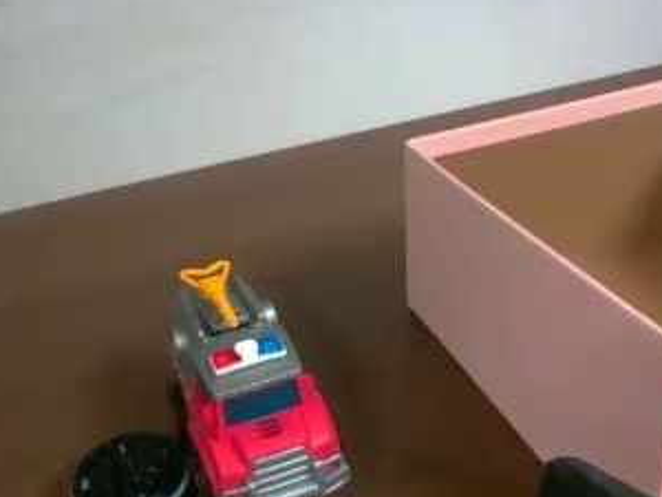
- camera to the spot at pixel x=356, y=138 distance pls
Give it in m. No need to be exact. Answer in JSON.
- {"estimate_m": 0.66}
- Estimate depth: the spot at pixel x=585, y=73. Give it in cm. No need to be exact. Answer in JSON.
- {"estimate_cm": 73}
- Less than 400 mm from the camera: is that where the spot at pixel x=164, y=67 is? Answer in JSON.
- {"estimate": false}
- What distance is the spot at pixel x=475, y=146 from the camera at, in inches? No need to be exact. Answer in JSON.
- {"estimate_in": 15}
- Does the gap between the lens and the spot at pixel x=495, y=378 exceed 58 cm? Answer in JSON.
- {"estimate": false}
